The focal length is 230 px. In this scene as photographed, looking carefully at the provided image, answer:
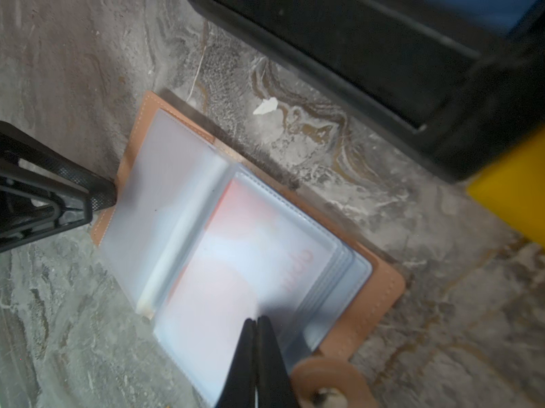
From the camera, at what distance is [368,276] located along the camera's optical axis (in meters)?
0.090

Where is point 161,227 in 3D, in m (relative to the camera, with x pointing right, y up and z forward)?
(-0.062, -0.012, 0.122)

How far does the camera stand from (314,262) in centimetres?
9.3

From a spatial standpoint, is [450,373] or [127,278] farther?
[127,278]

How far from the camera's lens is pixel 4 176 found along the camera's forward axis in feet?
0.302

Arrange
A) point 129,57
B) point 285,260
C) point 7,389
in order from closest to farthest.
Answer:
point 285,260, point 129,57, point 7,389

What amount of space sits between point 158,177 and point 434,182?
13.0 centimetres

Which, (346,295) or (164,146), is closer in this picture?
(346,295)

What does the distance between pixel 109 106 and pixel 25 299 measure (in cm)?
18.0

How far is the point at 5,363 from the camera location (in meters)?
0.195

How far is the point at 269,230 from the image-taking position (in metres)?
0.100

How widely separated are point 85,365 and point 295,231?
0.595ft

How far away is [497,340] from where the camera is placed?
8.1 cm

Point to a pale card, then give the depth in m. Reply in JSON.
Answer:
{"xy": [244, 254], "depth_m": 0.104}

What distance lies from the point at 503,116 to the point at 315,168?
6.1 cm

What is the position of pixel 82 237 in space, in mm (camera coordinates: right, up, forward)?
(-142, -23, 160)

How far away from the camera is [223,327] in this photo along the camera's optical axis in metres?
0.106

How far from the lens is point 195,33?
0.128m
